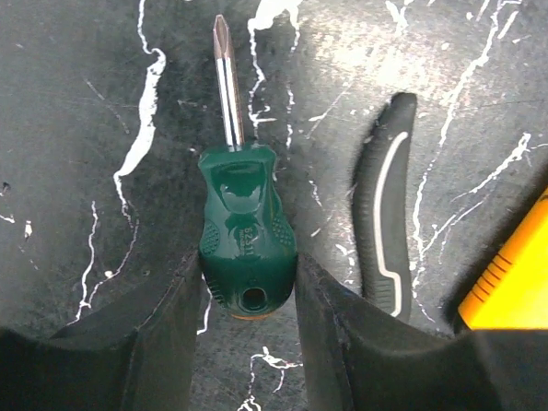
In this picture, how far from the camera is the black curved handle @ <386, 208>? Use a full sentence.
Seen from the camera, the black curved handle @ <386, 208> lies at a depth of 146 mm.
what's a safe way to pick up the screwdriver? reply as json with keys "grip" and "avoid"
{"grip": "the thick green handle", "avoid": "the pointed metal tip"}
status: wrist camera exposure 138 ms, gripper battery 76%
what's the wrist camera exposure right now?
it's 138 ms
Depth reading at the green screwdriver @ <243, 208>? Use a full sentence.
The camera sees the green screwdriver @ <243, 208> at a depth of 127 mm.
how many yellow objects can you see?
there is one yellow object.
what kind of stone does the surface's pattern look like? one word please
marble
